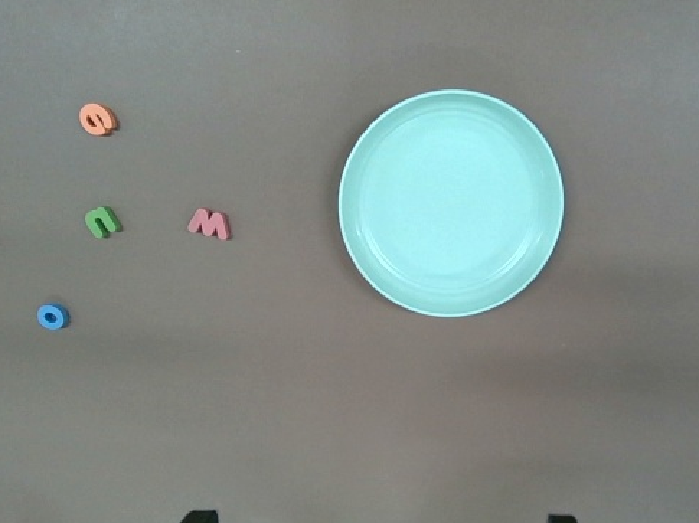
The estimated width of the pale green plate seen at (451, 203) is 7.8 inches.
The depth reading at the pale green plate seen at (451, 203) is 20.0 inches.
